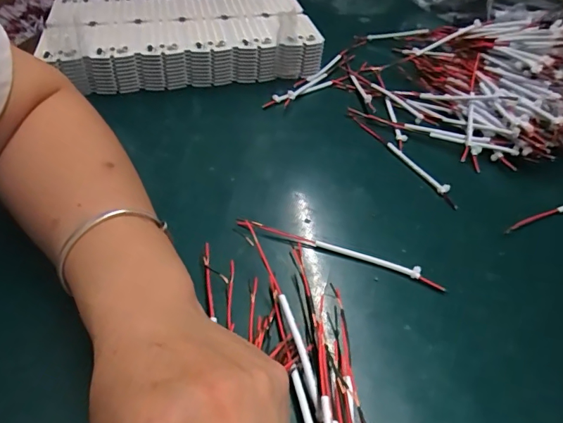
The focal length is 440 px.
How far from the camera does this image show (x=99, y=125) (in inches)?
12.24

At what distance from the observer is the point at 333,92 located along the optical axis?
47.7 centimetres

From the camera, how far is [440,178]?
0.371m

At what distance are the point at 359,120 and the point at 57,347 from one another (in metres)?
0.326

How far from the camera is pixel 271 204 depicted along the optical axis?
0.343 m

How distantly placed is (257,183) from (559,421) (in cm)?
25.2

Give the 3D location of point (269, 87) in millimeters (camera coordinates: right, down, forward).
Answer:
(-14, -138, 486)

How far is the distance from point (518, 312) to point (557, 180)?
152 mm

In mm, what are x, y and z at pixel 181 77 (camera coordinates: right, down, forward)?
(-106, -141, 462)

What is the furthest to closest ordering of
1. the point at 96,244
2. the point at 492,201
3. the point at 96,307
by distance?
the point at 492,201 > the point at 96,244 > the point at 96,307

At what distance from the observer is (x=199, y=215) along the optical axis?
0.339 m

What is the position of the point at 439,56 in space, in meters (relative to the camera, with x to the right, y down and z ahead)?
(0.180, -0.176, 0.496)

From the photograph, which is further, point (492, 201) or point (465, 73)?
point (465, 73)

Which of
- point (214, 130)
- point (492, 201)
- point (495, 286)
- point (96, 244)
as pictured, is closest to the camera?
point (96, 244)

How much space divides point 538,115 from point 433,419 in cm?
28.3

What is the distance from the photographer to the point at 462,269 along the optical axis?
30.0 cm

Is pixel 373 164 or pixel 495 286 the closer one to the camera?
pixel 495 286

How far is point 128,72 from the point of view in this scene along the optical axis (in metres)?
0.447

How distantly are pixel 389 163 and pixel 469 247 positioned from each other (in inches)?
4.15

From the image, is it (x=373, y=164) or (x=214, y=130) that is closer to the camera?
(x=373, y=164)

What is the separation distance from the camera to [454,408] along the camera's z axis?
234 mm

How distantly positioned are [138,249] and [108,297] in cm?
3.5

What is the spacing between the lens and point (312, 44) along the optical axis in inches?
18.59
